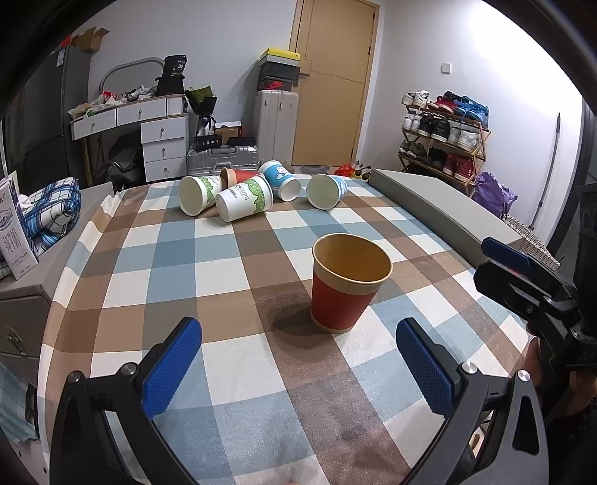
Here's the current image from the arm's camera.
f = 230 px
Q: Say the depth of pixel (220,85). Report lengths in cm. Round it. Tell me briefly.
A: 150 centimeters.
Q: Say the depth of the grey padded bench seen at (440,208). Report lengths in cm. Round it. Tell me briefly.
A: 44 centimeters.
Q: Say the depth of the red paper cup seen at (344,284). Report lengths in cm. Round it. Tell me briefly.
A: 17 centimeters.
Q: Say the depth of pixel (282,112). Report lengths in cm. Round it. Tell me briefly.
A: 143 centimeters.
Q: Say the depth of the checked tablecloth seen at (208,268). Report lengths in cm. Round it. Tell me briefly.
A: 28 centimeters.
